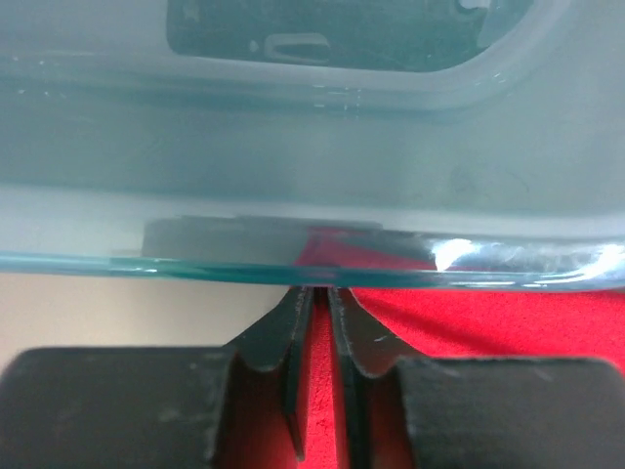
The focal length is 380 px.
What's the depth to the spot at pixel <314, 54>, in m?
about 0.131 m
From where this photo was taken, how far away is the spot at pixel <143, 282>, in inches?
about 5.8 in
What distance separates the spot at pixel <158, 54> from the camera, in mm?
about 126 mm
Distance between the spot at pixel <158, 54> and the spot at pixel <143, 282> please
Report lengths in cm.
about 8.3 cm
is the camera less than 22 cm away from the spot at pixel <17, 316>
yes
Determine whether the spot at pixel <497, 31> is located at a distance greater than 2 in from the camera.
yes
